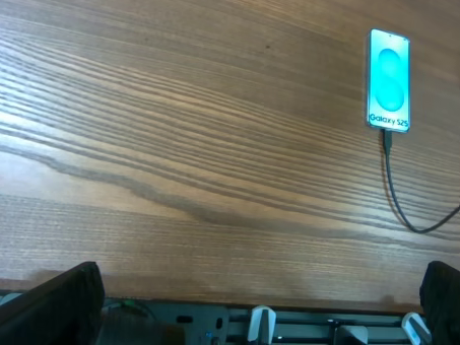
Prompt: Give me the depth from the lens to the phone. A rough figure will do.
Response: 0.47 meters

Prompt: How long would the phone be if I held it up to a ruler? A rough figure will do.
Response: 0.14 meters

